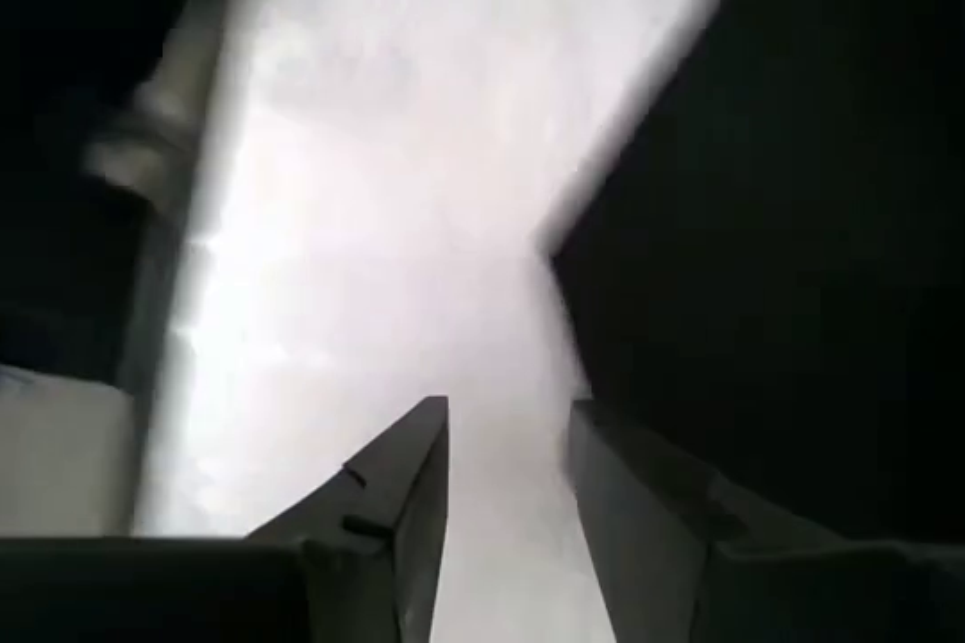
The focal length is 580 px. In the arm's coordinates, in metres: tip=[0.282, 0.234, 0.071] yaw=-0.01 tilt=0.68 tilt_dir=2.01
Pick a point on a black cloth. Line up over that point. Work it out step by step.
Black cloth: at (806, 268)
Spot straight below the gripper: (555, 436)
Gap right in the image ≈ 0.069 m
Gap up in the image ≈ 0.044 m
Image right, in the arm's axes = (cos(yaw), sin(yaw)) = (cos(-0.01), sin(-0.01)) = (1.000, -0.010)
Image up, in the arm's axes = (-sin(yaw), cos(yaw)) = (0.010, 1.000)
Move = gap right * image right + gap up * image up = 0.069 * (1.000, -0.010) + 0.044 * (0.010, 1.000) = (0.069, 0.043) m
Target = tip + move = (0.282, 0.234) + (0.069, 0.043) = (0.351, 0.277) m
Length of the move = sqrt(0.069^2 + 0.043^2) = 0.081 m
Already lined up (within 0.02 m)? 0.081 >= 0.02, so no
